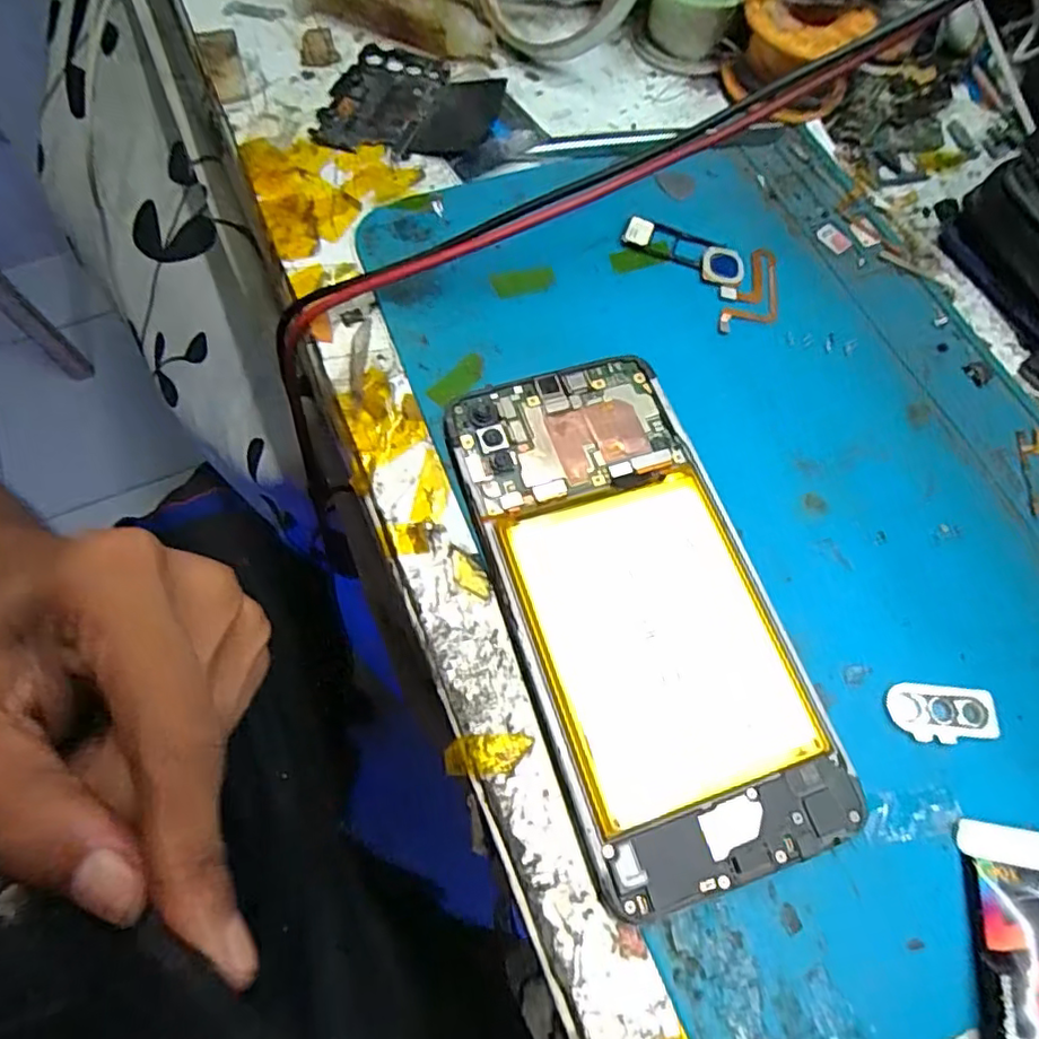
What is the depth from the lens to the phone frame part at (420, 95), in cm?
27.2
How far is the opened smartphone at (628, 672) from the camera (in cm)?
18.9
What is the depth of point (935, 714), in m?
0.182
